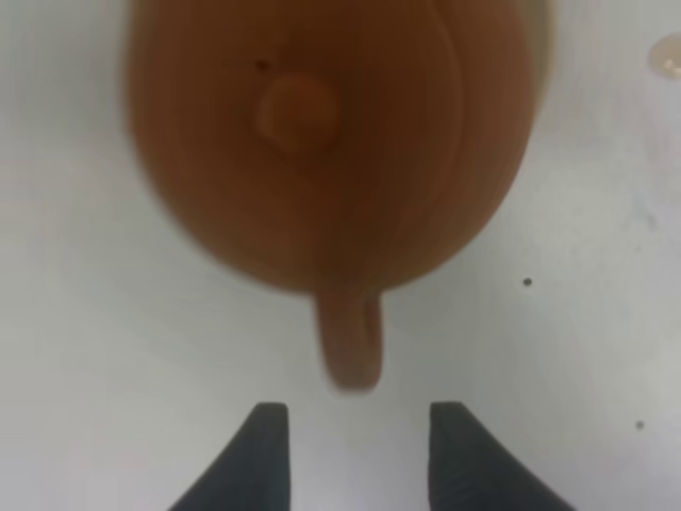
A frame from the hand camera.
> Quick one: depth of the point at (498, 408)? Use centimetres.
Approximately 18.7cm.
> distance from camera to the point at (465, 367)? Use centimetres.
Approximately 18.2cm.
> Estimate the real-world distance between the point at (435, 356) and the point at (524, 302). Use centimetres.
Approximately 2.9cm.
> Are the camera and the point at (524, 302) separated by more than 10cm?
Yes.
> Give the depth of the point at (613, 475) relative to the camera. Use centimetres.
Approximately 19.2cm.
> What's the depth to the point at (533, 444)? Use centimetres.
Approximately 19.1cm.
